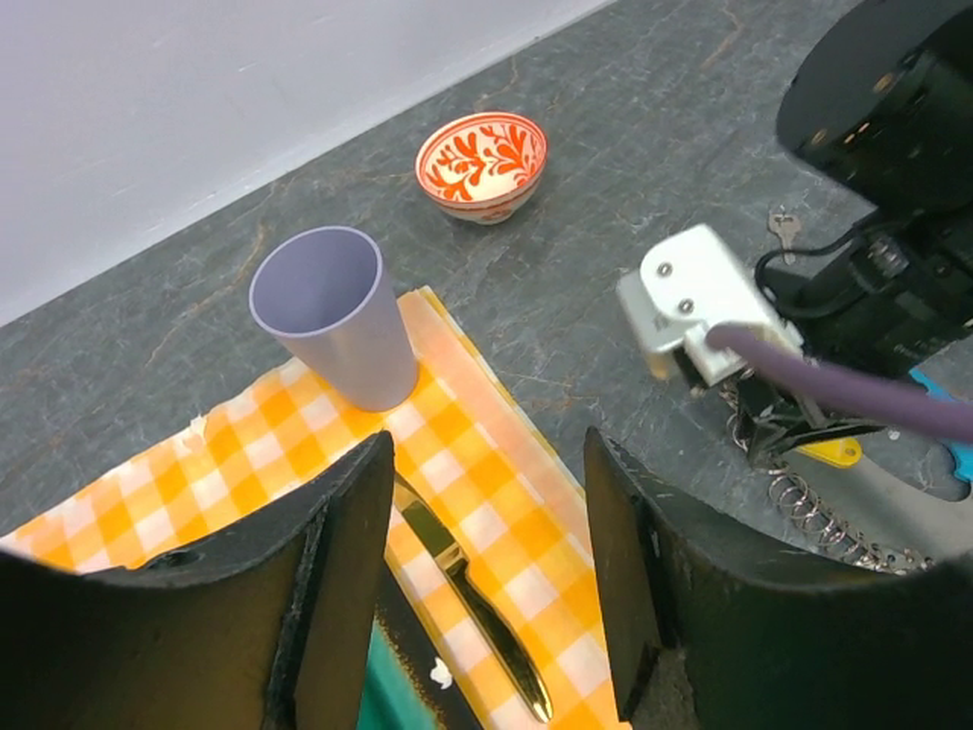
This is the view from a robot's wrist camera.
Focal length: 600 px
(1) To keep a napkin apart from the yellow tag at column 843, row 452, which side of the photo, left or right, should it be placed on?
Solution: left
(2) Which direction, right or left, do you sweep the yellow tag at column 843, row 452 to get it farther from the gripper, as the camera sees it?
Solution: right
